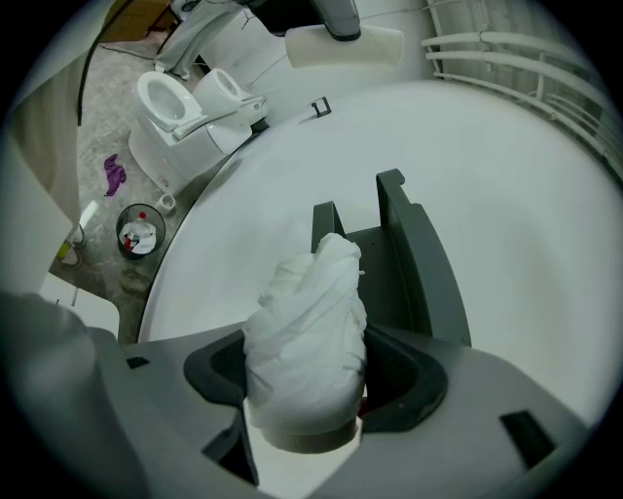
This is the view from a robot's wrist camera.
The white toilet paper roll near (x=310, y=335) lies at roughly 2.5 inches from the camera.
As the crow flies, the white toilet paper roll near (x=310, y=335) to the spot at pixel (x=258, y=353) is 1.1 inches.
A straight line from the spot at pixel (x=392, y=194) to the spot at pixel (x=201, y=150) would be 34.1 inches long.
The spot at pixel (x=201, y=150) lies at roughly 21.4 inches from the camera.
